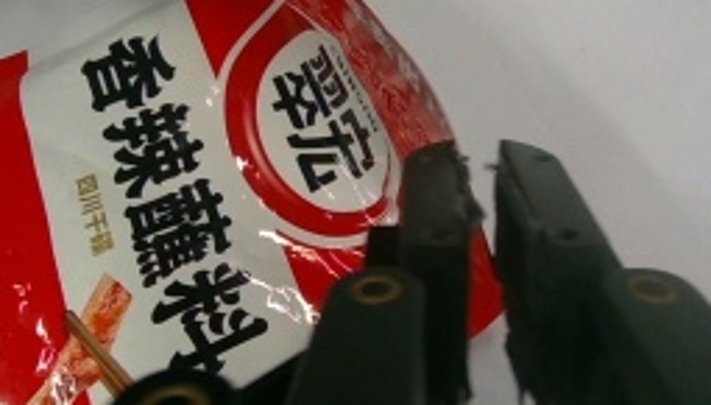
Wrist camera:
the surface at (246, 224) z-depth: 17.5 cm.
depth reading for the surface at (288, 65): 18.7 cm.
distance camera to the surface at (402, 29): 18.9 cm.
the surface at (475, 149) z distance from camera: 17.1 cm.
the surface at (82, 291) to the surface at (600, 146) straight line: 14.8 cm.
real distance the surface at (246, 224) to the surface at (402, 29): 7.7 cm.
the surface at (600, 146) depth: 16.1 cm.
